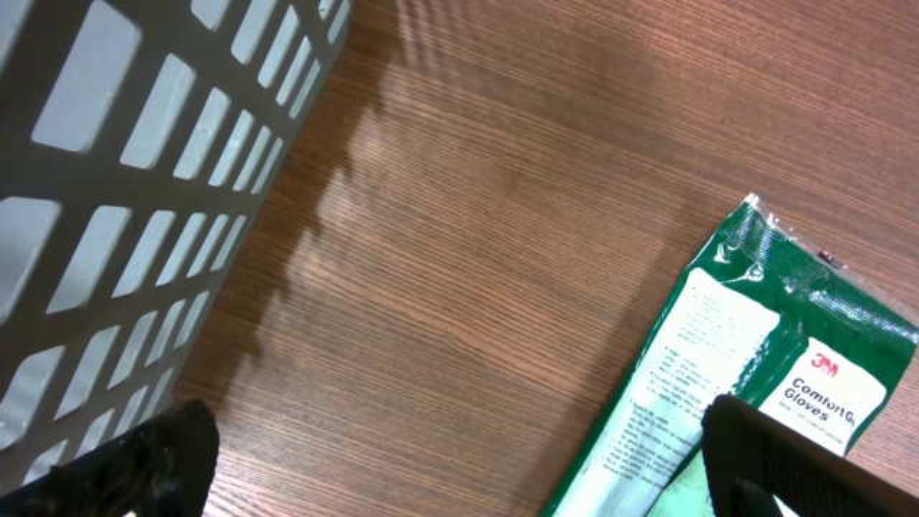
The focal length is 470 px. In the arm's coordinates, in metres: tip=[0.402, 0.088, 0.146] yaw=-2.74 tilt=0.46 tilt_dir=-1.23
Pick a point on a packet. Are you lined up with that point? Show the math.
Packet: pixel (773, 332)
Where the gripper would land: (451, 323)
Gap right in the picture: about 0.170 m
Gap up in the picture: about -0.004 m
Picture right, in the arm's axes = (cos(yaw), sin(yaw)) = (cos(-2.74), sin(-2.74)) = (-0.920, -0.391)
Picture up, in the arm's axes = (-sin(yaw), cos(yaw)) = (0.391, -0.920)
Move = gap right * picture right + gap up * picture up = 0.170 * (-0.920, -0.391) + (-0.004) * (0.391, -0.920) = (-0.158, -0.063) m
Goal = tip + move = (0.402, 0.088) + (-0.158, -0.063) = (0.244, 0.025) m
Distance to move = sqrt((-0.158)^2 + (-0.063)^2) = 0.170 m
Lined up (within 0.02 m)? 0.170 >= 0.02, so no
